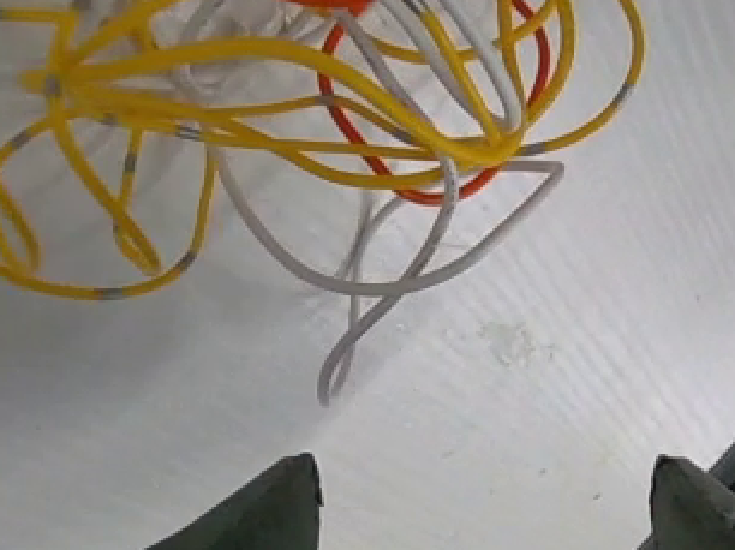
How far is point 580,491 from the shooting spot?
0.823 feet

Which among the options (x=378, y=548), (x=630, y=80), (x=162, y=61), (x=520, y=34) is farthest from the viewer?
(x=378, y=548)

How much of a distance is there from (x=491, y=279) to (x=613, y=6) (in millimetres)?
58

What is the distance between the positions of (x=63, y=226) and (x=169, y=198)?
1.6 cm

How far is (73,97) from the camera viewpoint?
0.139m

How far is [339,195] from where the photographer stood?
168mm

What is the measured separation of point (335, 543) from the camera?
0.688 feet

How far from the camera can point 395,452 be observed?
20.6 cm

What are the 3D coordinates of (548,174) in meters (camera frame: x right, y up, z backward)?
(0.037, 0.020, -0.190)

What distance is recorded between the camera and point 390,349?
0.627ft

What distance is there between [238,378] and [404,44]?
66 mm

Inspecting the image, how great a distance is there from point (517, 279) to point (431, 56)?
0.074 meters

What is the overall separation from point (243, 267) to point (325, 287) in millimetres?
16

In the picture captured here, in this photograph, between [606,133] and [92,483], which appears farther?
[606,133]

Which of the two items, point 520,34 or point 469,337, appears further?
point 469,337

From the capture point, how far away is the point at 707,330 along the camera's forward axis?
0.809 feet

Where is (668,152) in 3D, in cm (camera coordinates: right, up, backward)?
(6.7, 2.7, -20.5)

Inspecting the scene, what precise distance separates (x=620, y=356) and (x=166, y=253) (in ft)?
0.406

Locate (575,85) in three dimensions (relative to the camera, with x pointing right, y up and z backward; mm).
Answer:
(40, 37, -183)

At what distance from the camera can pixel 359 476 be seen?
20.4cm

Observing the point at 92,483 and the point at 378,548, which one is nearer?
the point at 92,483

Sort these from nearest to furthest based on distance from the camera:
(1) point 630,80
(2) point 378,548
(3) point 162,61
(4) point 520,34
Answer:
(3) point 162,61, (4) point 520,34, (1) point 630,80, (2) point 378,548

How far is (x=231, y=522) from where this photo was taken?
0.112 metres
